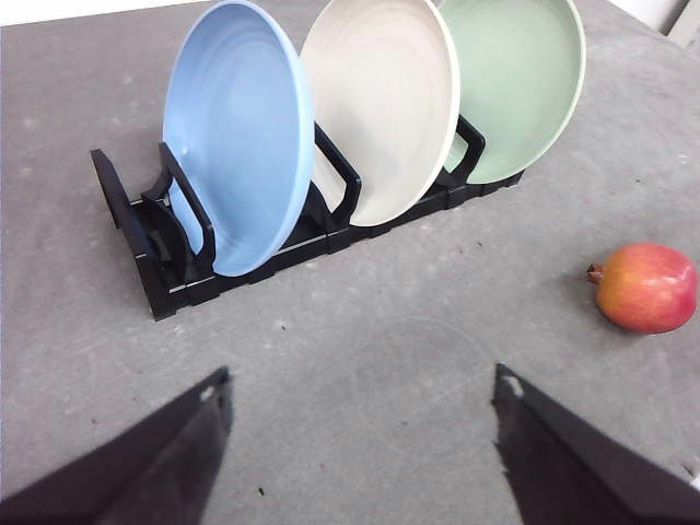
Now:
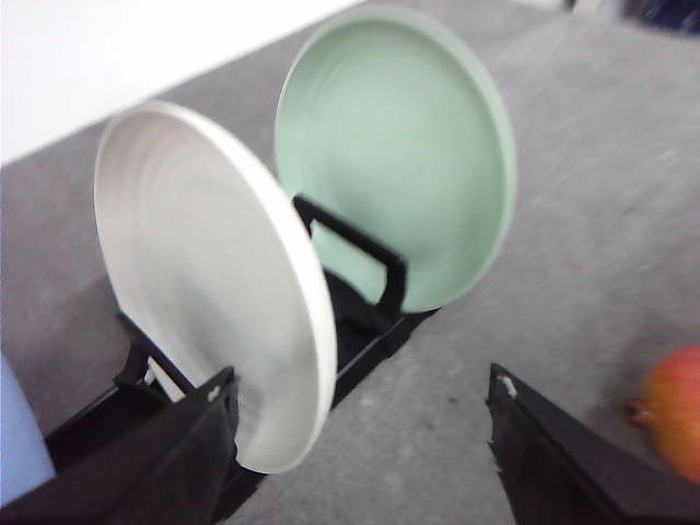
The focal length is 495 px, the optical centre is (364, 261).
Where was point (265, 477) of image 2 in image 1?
[354, 242]
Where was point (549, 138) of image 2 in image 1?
[603, 117]
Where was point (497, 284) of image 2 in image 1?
[530, 193]
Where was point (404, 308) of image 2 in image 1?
[468, 180]
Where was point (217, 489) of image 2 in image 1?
on the gripper
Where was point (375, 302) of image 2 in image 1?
[452, 170]
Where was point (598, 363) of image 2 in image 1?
[579, 255]
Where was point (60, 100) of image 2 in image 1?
out of view
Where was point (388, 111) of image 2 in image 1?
[507, 43]
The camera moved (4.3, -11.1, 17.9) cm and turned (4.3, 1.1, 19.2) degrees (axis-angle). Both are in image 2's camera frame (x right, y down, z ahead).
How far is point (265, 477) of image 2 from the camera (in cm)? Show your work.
Match in image 1: (354, 242)
Lens distortion: small
Corrected for the turn = (354, 242) rotated by (-4.3, -1.1, -19.2) degrees = (345, 284)
Shift in y = 284 - 477 = -193 px
Pixels from centre = 284 - 261 = 23 px
Depth = (focal length · move down - pixels from centre · move ahead) / shift = (495 · (-11.1) - 23 · 17.9) / (-193) = (-5494.5 - 411.7) / (-193) = -5906.2 / (-193) = 30.6 cm
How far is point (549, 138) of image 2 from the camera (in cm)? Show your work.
Match in image 1: (603, 117)
Lens distortion: small
Corrected for the turn = (603, 117) rotated by (-4.3, -1.1, -19.2) degrees = (534, 91)
Shift in y = 91 - 138 = -47 px
Pixels from centre = 91 - 261 = -170 px
Depth = (focal length · move down - pixels from centre · move ahead) / shift = (495 · (-11.1) - (-170) · 17.9) / (-47) = (-5494.5 - (-3043)) / (-47) = -2451.5 / (-47) = 52.2 cm
